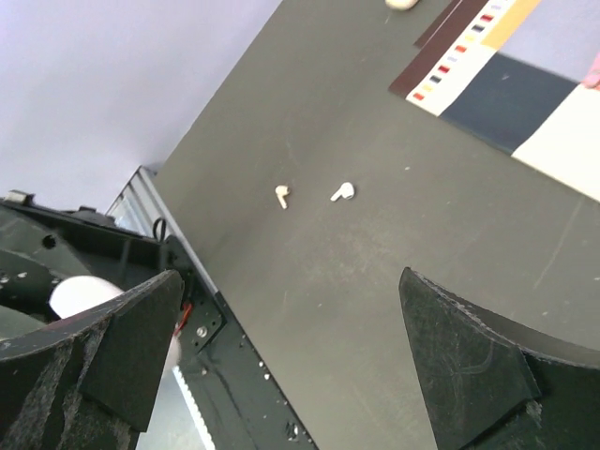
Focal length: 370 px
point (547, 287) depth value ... 31.1 cm
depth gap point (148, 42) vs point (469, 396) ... 50.7 cm
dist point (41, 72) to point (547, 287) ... 70.1 cm
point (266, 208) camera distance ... 51.5 cm
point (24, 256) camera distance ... 19.5 cm
